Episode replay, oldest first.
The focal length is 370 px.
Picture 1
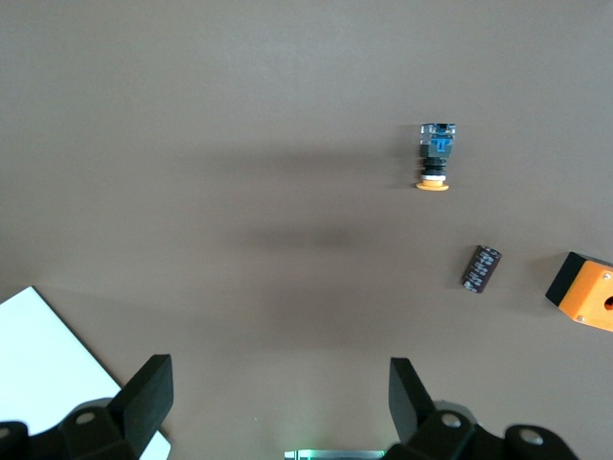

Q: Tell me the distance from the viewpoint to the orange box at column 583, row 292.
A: 0.479 metres
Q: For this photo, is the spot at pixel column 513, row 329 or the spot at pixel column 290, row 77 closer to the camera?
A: the spot at pixel column 290, row 77
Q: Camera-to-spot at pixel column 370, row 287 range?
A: 0.536 metres
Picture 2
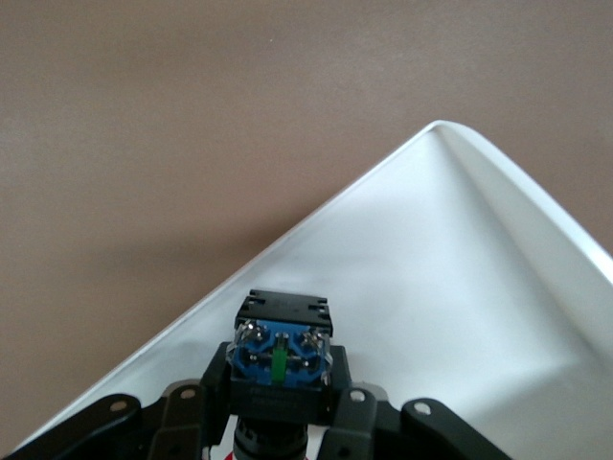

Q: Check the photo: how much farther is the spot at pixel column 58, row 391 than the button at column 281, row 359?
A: 0.225 metres
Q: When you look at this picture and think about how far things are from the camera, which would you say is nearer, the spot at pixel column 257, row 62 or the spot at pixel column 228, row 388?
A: the spot at pixel column 228, row 388
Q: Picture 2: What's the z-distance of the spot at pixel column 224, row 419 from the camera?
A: 0.134 metres
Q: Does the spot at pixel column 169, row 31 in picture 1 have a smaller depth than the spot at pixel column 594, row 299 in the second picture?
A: no
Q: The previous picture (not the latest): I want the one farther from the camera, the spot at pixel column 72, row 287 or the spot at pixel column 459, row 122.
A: the spot at pixel column 72, row 287
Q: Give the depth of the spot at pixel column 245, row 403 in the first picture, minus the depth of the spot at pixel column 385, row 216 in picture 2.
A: 0.464 metres
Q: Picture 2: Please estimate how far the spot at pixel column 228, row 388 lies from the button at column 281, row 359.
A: 0.037 metres
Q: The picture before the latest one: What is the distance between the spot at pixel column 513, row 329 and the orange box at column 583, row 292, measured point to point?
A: 0.117 metres
